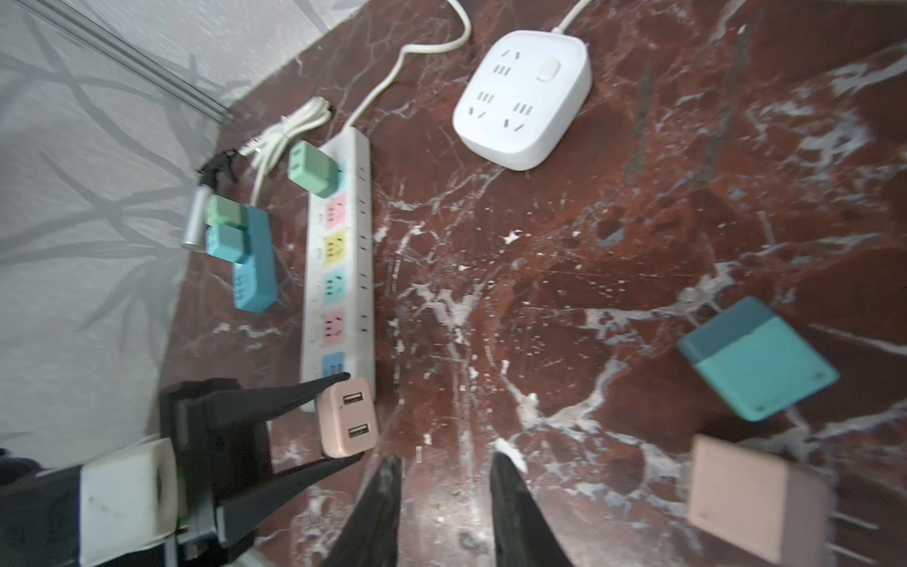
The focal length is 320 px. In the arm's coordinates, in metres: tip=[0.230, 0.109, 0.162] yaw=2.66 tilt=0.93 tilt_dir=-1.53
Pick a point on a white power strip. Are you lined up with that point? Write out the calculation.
White power strip: pixel (338, 312)
Going straight down, the gripper lands at: (564, 422)
Error right in the picture ~ -0.204 m
Error up in the picture ~ 0.093 m
Picture right, in the arm's axes = (cos(yaw), sin(yaw)) = (cos(2.66), sin(2.66)) = (-0.886, 0.463)
Picture up, in the arm's axes = (-sin(yaw), cos(yaw)) = (-0.463, -0.886)
Move = error right * picture right + error up * picture up = -0.204 * (-0.886, 0.463) + 0.093 * (-0.463, -0.886) = (0.138, -0.177) m
Goal = tip + move = (0.230, 0.109) + (0.138, -0.177) = (0.368, -0.068) m
Distance to move = sqrt(0.138**2 + (-0.177)**2) = 0.224 m
Lined up (within 0.02 m)? 0.224 >= 0.02, so no
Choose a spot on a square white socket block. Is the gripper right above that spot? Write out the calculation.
Square white socket block: pixel (530, 83)
Going straight down, the gripper lands at: (564, 422)
Error right in the picture ~ 0.010 m (measured in the arm's xy plane; from this camera angle, the point appears left of the landing spot)
Error up in the picture ~ 0.242 m
Picture right, in the arm's axes = (cos(yaw), sin(yaw)) = (cos(2.66), sin(2.66)) = (-0.886, 0.463)
Picture up, in the arm's axes = (-sin(yaw), cos(yaw)) = (-0.463, -0.886)
Move = error right * picture right + error up * picture up = 0.010 * (-0.886, 0.463) + 0.242 * (-0.463, -0.886) = (-0.121, -0.210) m
Goal = tip + move = (0.230, 0.109) + (-0.121, -0.210) = (0.109, -0.101) m
Distance to move = sqrt((-0.121)**2 + (-0.210)**2) = 0.242 m
Lined up (within 0.02 m)? 0.242 >= 0.02, so no
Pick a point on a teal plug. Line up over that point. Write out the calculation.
Teal plug: pixel (757, 363)
Going straight down, the gripper lands at: (564, 422)
Error right in the picture ~ 0.101 m
Error up in the picture ~ 0.031 m
Picture right, in the arm's axes = (cos(yaw), sin(yaw)) = (cos(2.66), sin(2.66)) = (-0.886, 0.463)
Picture up, in the arm's axes = (-sin(yaw), cos(yaw)) = (-0.463, -0.886)
Move = error right * picture right + error up * picture up = 0.101 * (-0.886, 0.463) + 0.031 * (-0.463, -0.886) = (-0.104, 0.019) m
Goal = tip + move = (0.230, 0.109) + (-0.104, 0.019) = (0.126, 0.128) m
Distance to move = sqrt((-0.104)**2 + 0.019**2) = 0.106 m
Lined up already (within 0.02 m)? 0.106 >= 0.02, so no
